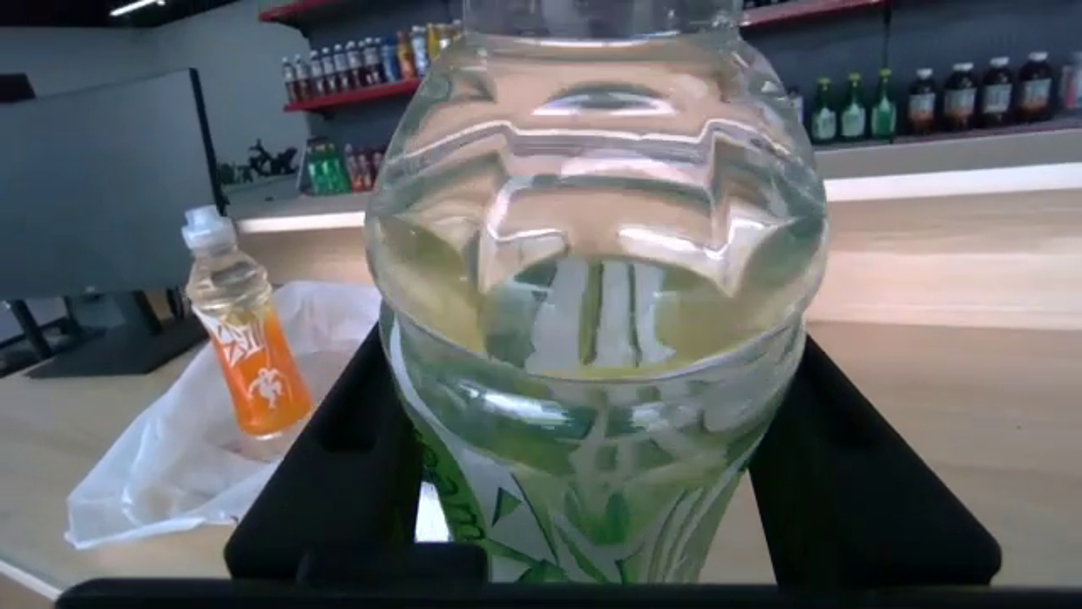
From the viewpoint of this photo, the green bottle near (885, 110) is 1721 mm away.
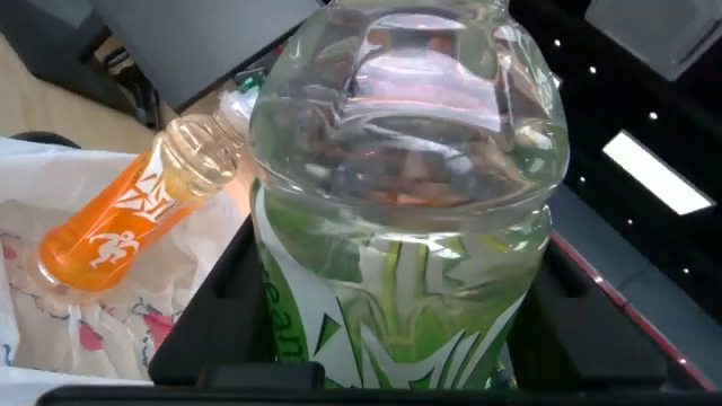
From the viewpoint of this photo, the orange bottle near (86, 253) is 304 mm away.
